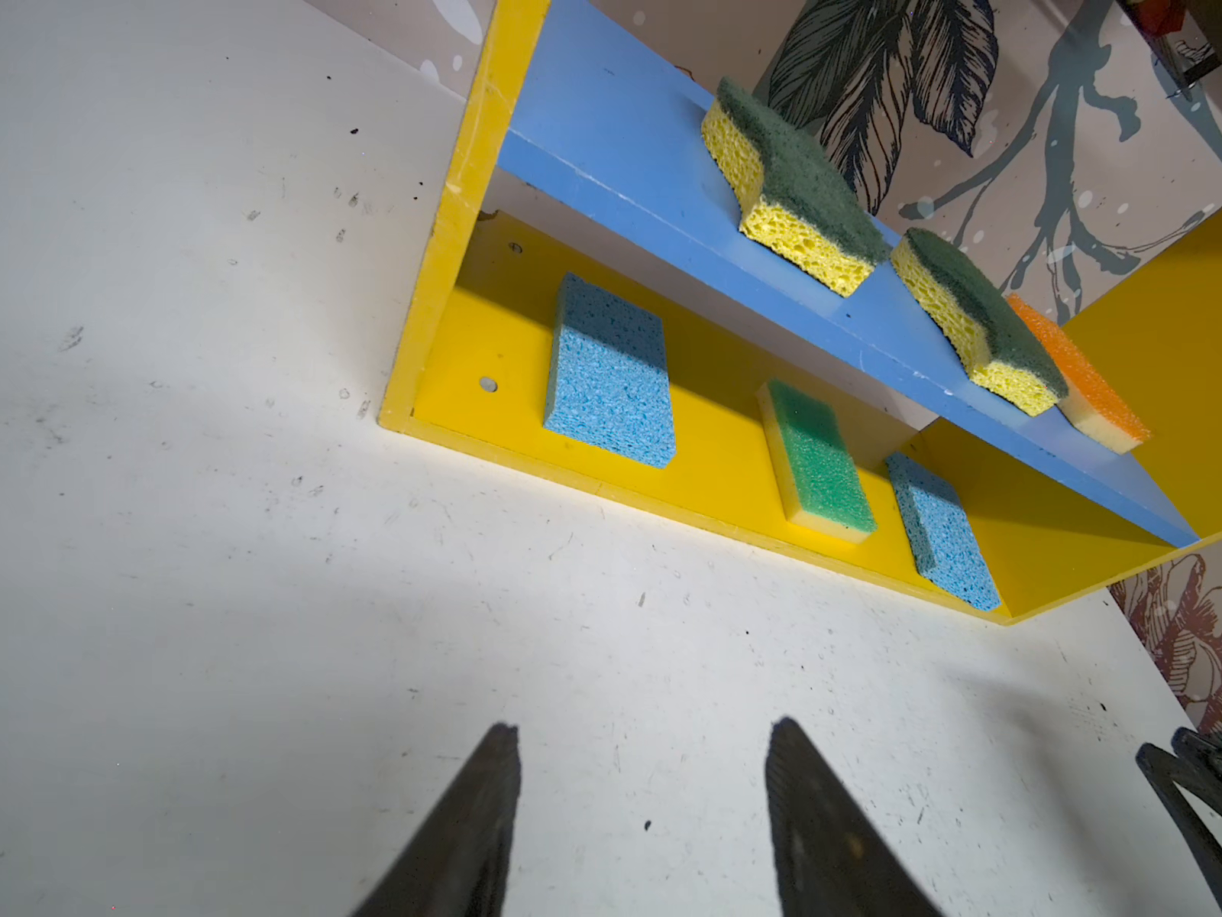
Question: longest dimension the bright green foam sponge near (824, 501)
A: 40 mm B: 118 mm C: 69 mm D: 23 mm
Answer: B

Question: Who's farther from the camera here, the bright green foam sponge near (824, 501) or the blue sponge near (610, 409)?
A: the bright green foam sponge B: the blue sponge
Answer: A

